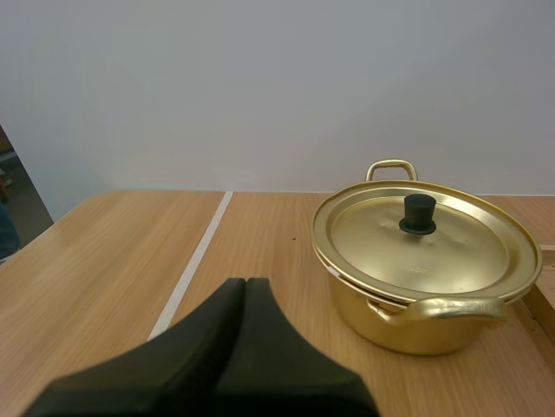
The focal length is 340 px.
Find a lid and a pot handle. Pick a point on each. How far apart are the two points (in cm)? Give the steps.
Lid: at (411, 241), depth ≈ 25.2 cm
Pot handle: at (486, 310), depth ≈ 18.9 cm
Difference in the image plane ≈ 3.8 cm
Depth difference = 25.2 − 18.9 = 6.3 cm
Total distance = √(difference in the image plane² + depth difference²) = √(3.8² + 6.3²) = 7.4 cm
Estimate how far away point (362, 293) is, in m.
0.22
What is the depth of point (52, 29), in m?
0.41
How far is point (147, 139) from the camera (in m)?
0.48
